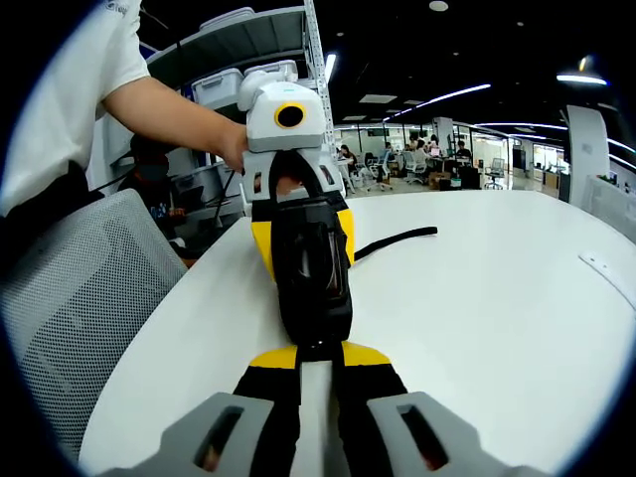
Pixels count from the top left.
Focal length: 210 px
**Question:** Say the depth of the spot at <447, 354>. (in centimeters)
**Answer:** Approximately 10.1 centimeters

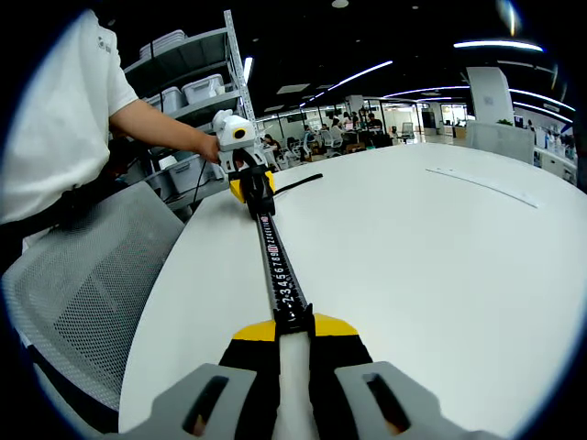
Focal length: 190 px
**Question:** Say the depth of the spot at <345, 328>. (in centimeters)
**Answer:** Approximately 8.7 centimeters

